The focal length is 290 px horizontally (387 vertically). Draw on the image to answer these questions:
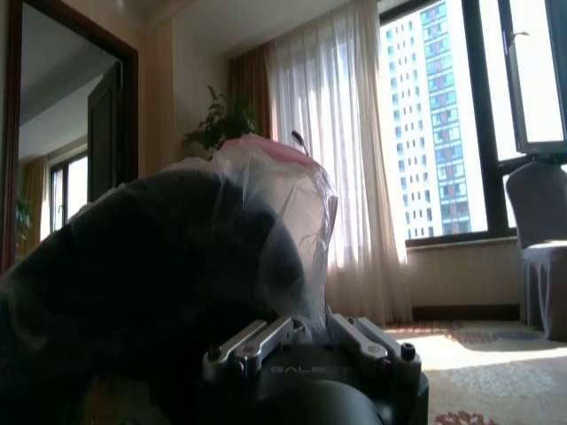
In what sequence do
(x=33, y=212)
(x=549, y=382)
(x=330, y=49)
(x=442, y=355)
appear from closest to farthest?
(x=549, y=382) < (x=442, y=355) < (x=330, y=49) < (x=33, y=212)

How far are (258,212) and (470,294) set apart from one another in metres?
2.67

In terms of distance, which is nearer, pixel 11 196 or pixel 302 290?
pixel 302 290

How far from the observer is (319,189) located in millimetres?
235

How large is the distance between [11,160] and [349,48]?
2.79 meters

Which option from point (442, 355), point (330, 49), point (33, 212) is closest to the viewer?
point (442, 355)

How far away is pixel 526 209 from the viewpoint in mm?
2136

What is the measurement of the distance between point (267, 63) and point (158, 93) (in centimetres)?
122.7

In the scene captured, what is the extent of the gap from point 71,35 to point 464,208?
3.57 m

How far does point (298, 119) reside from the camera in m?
3.12

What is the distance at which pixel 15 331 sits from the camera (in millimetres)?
160

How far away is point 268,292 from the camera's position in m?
0.21

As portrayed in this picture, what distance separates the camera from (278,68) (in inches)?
128.93

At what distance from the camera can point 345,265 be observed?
9.059 feet

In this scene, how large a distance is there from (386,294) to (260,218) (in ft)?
8.38

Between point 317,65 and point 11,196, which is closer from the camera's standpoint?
point 11,196

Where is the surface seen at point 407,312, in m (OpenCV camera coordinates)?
(1.045, 0.611, 2.478)

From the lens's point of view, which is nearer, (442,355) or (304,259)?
(304,259)

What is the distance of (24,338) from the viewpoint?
16.1cm

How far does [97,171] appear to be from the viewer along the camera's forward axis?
9.510 ft

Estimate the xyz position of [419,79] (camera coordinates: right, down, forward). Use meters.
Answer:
(1.292, -1.015, 2.773)

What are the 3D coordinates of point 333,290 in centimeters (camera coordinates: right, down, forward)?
(45.5, 52.0, 276.7)

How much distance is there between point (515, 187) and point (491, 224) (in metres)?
0.33
